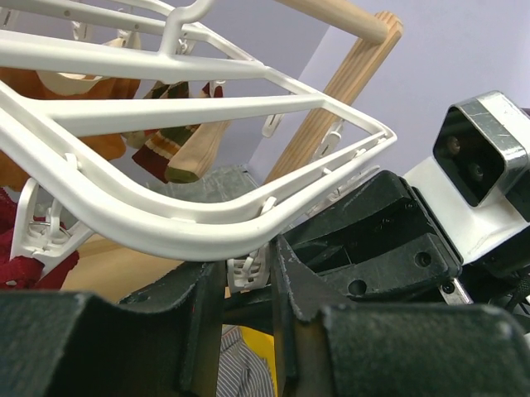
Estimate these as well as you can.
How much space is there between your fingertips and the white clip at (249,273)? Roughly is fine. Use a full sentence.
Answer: Right now, the white clip at (249,273) is 1 in from the gripper tips.
